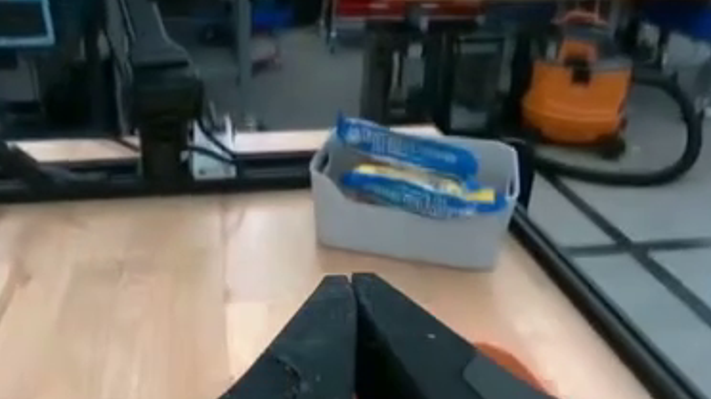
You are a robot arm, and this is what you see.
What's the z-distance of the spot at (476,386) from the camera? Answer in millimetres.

67 millimetres.

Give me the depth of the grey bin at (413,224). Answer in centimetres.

Roughly 57.3 centimetres.

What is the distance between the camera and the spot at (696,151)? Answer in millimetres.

The camera is 2893 millimetres from the spot at (696,151).

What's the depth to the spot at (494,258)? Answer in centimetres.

Roughly 58.9 centimetres from the viewpoint.

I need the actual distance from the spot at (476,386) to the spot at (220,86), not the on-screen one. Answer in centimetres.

Best guess: 337.2 centimetres.

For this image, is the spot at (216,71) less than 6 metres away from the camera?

yes

